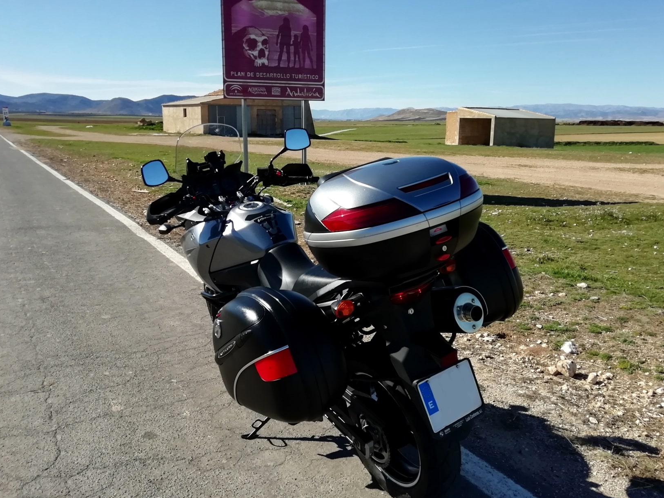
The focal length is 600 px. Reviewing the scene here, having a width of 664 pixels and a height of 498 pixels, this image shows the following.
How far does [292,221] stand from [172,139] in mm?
39928

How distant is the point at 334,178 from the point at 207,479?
1.62 metres

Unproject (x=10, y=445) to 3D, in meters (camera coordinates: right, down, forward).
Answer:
(-1.73, 1.06, 3.24)

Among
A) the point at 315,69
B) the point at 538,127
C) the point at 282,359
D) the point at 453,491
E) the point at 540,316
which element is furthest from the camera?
the point at 538,127

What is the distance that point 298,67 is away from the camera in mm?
12128

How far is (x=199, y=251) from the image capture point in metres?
3.60

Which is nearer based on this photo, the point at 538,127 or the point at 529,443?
the point at 529,443

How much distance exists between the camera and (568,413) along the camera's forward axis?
3520mm

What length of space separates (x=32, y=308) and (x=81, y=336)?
3.24ft

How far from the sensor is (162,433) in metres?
3.40

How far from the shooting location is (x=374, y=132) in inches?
2680

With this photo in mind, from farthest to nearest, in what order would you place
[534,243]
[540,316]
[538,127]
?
1. [538,127]
2. [534,243]
3. [540,316]

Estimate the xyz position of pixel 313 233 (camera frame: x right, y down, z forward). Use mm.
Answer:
(-77, -65, 2477)

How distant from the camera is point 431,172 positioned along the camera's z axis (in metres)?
2.43

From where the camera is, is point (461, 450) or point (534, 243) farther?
point (534, 243)

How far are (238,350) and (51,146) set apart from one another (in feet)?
113

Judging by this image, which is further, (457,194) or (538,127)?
(538,127)

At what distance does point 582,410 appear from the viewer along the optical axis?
11.6 feet

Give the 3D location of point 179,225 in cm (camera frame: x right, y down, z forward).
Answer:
(-99, -16, 391)

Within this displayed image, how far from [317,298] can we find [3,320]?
3.65 meters

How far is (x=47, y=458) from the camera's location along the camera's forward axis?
313cm

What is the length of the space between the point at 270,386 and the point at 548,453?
5.29 feet

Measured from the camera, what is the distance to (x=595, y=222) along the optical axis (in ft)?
30.4
